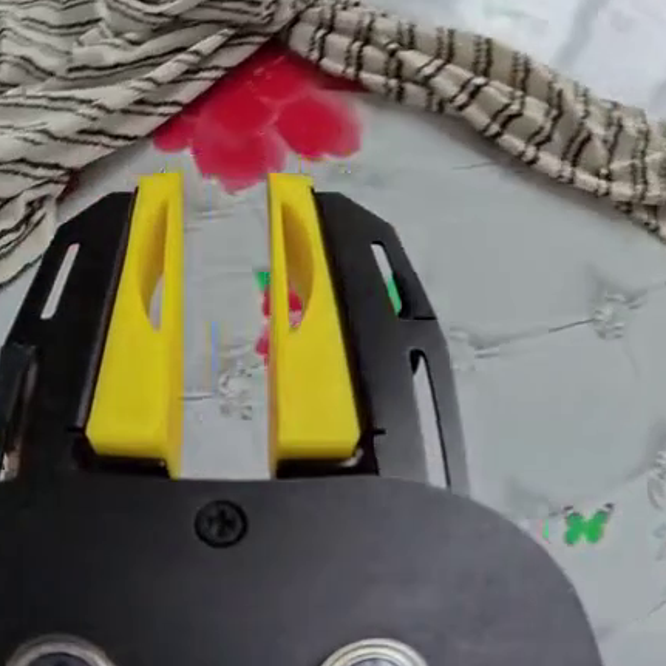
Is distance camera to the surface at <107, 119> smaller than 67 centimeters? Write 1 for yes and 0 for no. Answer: 1
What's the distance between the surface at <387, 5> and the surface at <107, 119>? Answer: Straight line: 30.2 centimeters.
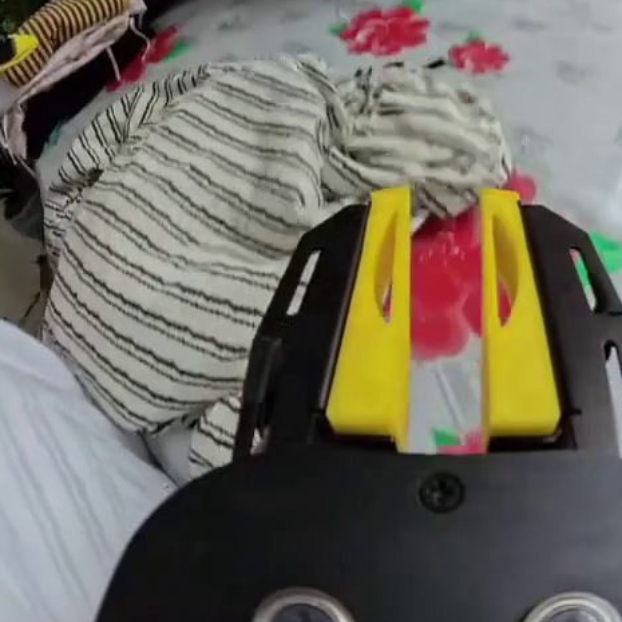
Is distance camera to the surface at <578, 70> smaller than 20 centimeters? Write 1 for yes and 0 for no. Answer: 0
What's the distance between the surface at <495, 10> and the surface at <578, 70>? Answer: Straight line: 22.6 centimeters.
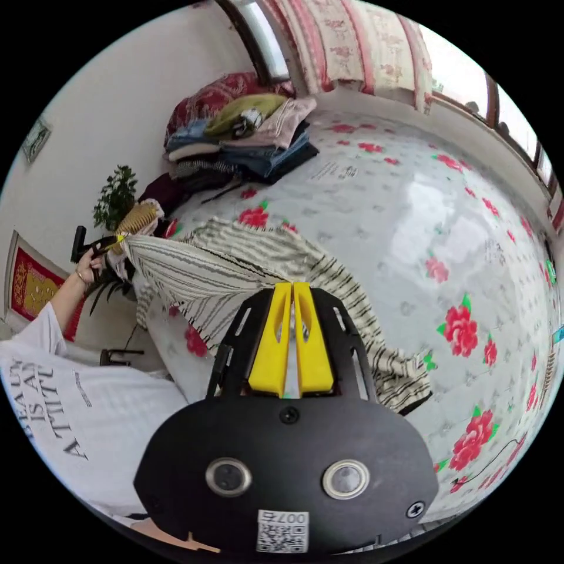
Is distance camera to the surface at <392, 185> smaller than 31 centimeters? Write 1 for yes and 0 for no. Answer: 0
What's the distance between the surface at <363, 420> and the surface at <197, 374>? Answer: Straight line: 60.3 centimeters.
